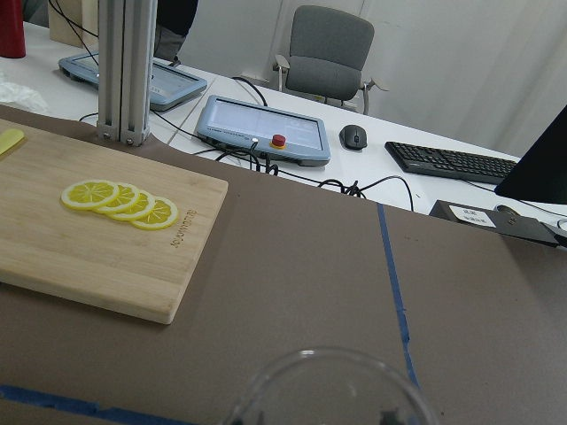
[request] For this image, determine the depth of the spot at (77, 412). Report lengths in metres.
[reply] 0.296 metres
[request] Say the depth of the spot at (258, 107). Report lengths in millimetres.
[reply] 1028 millimetres
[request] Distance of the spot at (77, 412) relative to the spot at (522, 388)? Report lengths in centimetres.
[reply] 41.6 centimetres
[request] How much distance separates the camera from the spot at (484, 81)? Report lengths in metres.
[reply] 2.402 metres
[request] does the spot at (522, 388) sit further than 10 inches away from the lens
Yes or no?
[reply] yes
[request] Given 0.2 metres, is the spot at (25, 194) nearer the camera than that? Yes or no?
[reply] no
